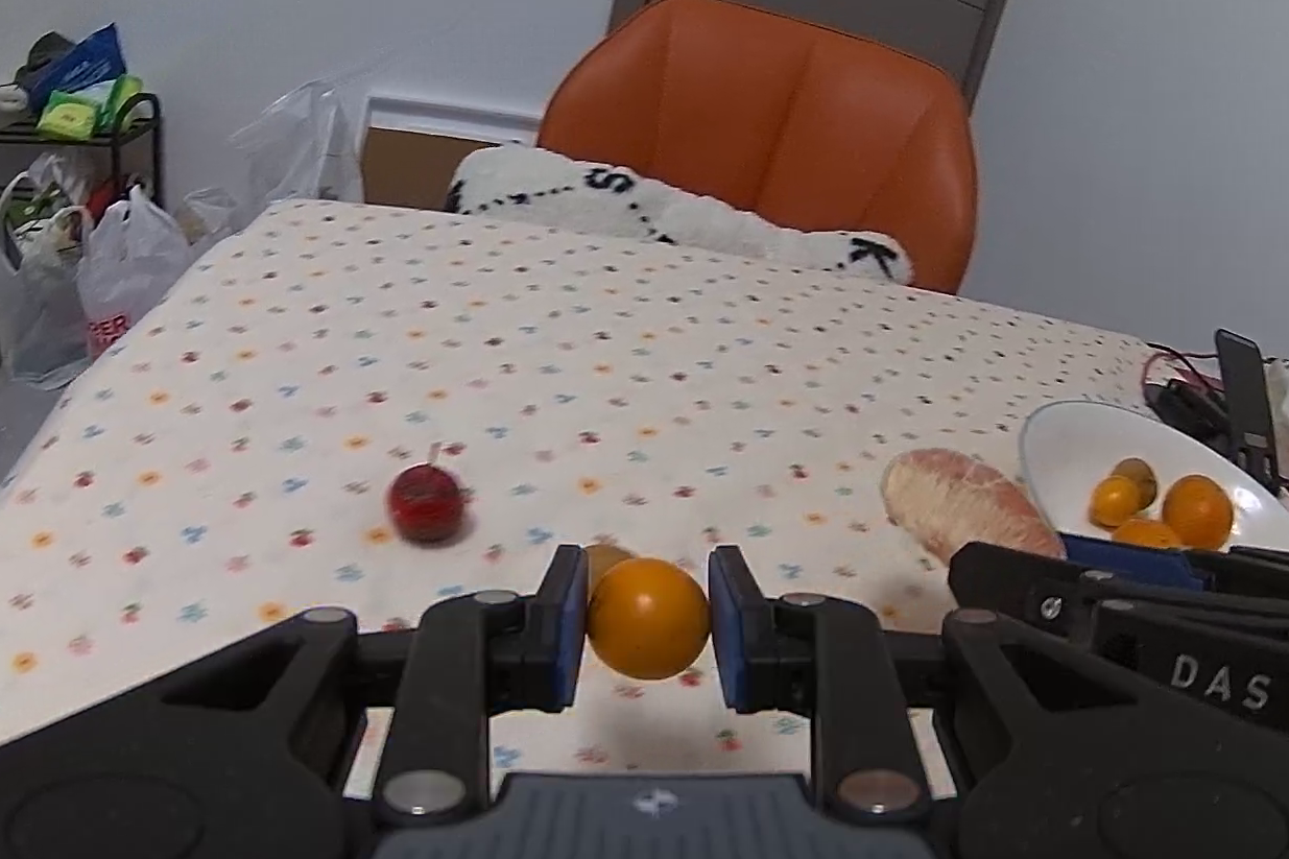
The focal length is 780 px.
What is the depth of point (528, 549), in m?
0.253
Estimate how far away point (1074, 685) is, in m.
0.079
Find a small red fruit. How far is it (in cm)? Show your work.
Pixel: (426, 500)
Opposite edges: (426, 463), (426, 542)
Span in the image = 542 - 463 = 79 px
True span: about 2.5 cm
Depth = focal length * true span / span in the image = 780 * 2.5 / 79 = 24.7 cm
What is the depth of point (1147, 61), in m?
1.123
